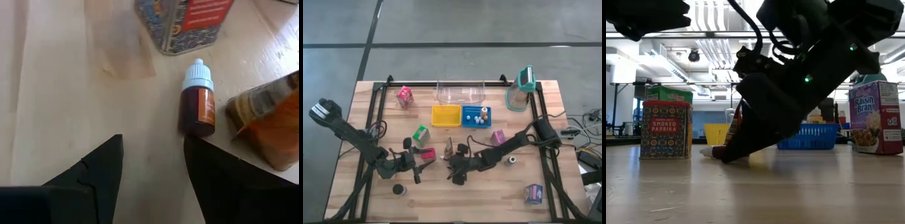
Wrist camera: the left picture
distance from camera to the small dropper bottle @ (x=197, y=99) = 10.2 cm
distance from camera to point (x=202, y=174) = 8.7 cm
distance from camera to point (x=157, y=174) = 9.8 cm
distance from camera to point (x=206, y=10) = 11.3 cm
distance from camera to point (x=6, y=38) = 12.6 cm
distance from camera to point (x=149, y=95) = 11.6 cm
